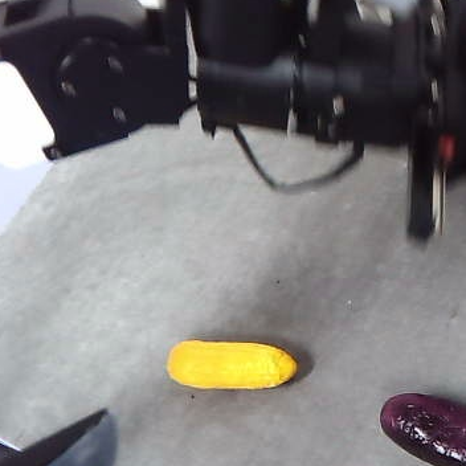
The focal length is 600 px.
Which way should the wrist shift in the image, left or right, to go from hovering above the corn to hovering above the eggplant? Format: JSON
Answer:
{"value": "right"}
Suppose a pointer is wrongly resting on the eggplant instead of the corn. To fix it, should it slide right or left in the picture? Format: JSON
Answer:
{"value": "left"}
